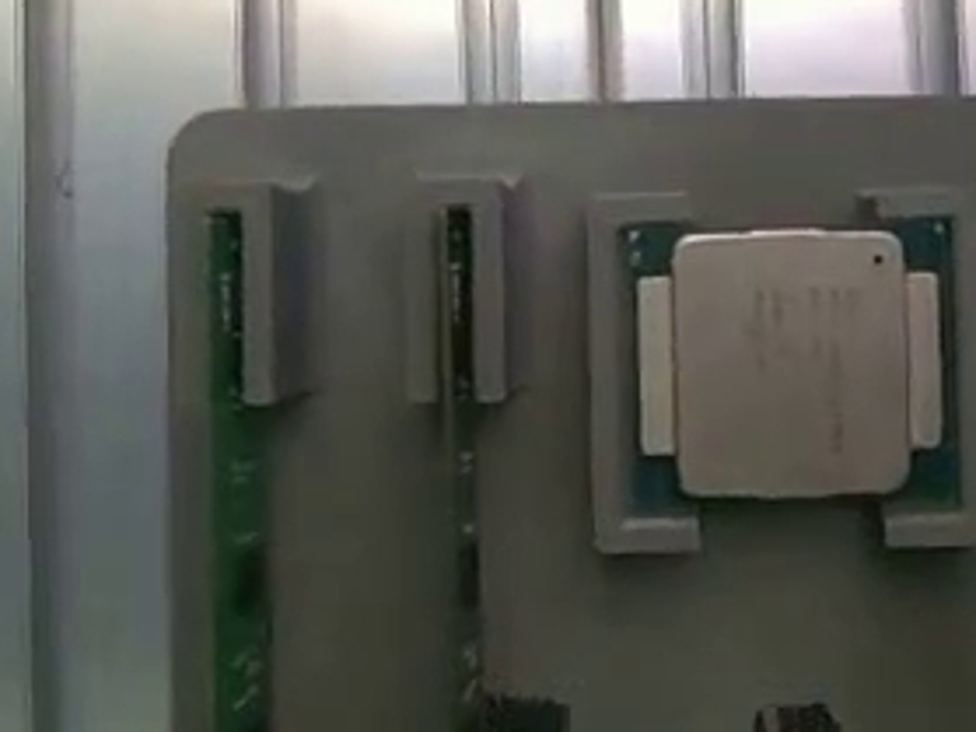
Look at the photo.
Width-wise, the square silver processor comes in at 3.7 cm.
